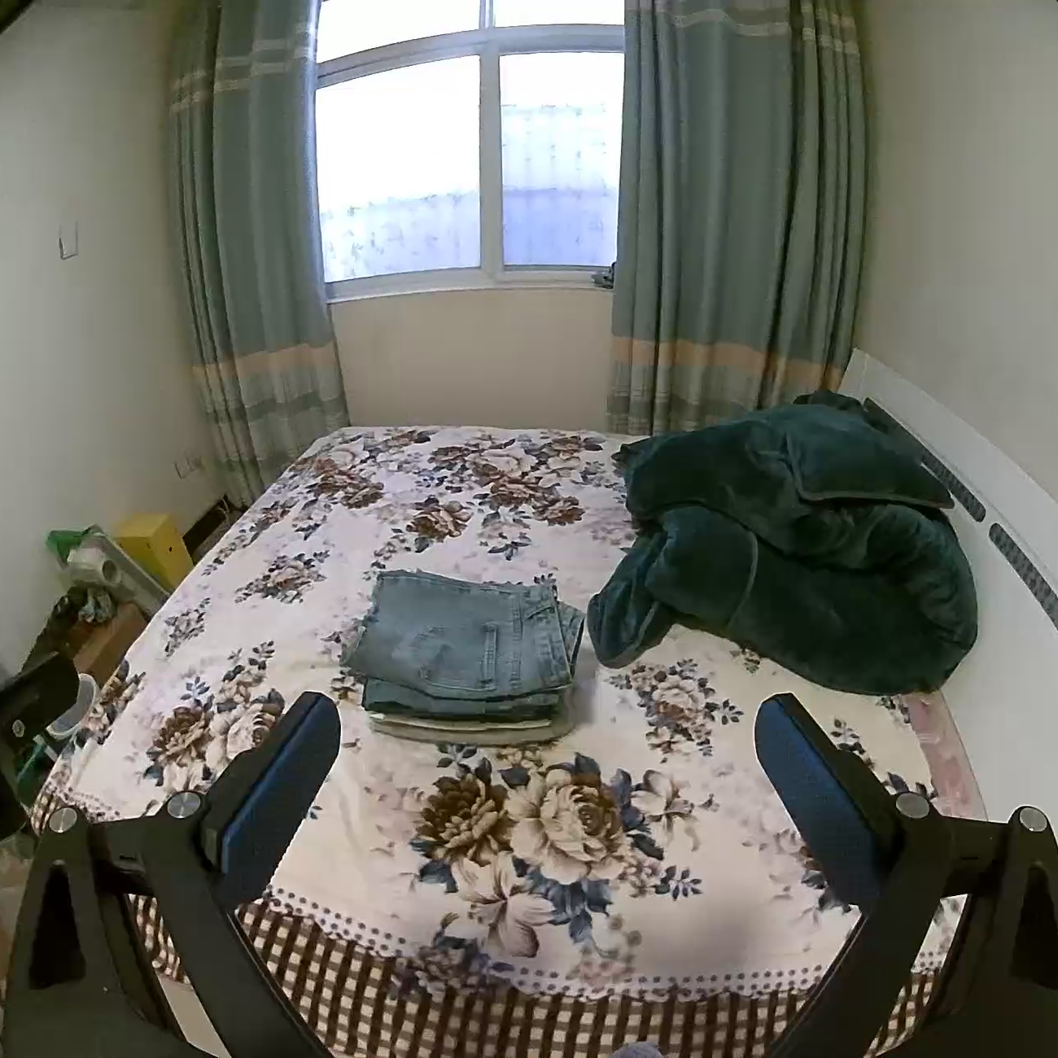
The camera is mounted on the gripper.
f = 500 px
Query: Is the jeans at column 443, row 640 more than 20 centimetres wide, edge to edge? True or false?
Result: true
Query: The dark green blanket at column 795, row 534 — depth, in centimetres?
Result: Depth: 87.4 centimetres.
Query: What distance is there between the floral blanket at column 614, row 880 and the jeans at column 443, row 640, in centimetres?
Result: roughly 42.8 centimetres
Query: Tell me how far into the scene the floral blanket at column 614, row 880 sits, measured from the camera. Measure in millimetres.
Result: Maybe 582 millimetres.
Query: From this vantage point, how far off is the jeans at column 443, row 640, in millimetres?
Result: I'd estimate 714 millimetres.
